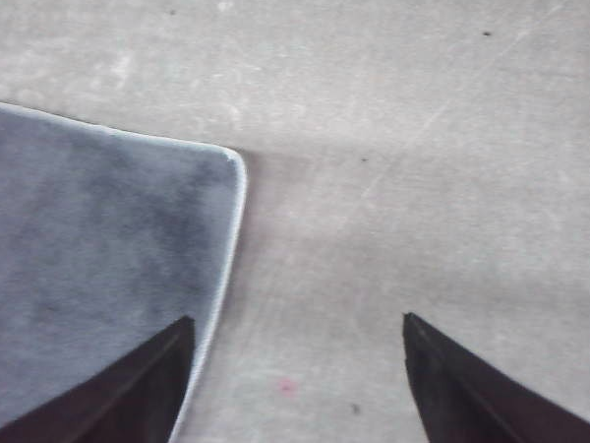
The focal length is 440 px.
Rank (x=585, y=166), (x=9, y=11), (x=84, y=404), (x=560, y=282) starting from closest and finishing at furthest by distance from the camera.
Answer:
(x=84, y=404), (x=560, y=282), (x=585, y=166), (x=9, y=11)

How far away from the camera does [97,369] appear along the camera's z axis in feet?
0.808

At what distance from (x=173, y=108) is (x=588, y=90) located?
0.269 meters

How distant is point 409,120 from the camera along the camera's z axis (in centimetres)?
28.5

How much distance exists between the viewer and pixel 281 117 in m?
0.294

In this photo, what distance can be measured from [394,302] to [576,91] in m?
0.180

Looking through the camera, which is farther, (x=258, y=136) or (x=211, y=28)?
(x=211, y=28)

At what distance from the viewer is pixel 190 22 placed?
1.085ft

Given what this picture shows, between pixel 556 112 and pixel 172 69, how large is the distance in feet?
0.837

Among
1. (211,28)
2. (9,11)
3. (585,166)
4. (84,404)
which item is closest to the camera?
(84,404)

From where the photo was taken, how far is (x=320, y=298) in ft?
0.820

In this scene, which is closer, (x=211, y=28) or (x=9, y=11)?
(x=211, y=28)

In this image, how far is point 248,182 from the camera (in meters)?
0.280

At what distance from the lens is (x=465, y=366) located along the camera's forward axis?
9.3cm

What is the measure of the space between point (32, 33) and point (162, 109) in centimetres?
13.4

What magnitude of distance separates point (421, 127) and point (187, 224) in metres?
0.159

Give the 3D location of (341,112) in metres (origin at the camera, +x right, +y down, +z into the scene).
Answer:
(0.031, -0.071, 0.292)

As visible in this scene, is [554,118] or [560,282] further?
[554,118]

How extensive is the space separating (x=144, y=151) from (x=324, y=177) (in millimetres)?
121

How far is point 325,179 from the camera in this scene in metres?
0.276

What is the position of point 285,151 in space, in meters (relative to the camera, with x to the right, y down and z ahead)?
(-0.006, -0.045, 0.285)

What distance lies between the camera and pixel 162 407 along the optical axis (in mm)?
100

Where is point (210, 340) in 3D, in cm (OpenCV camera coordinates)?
(-4.7, 6.6, 24.8)
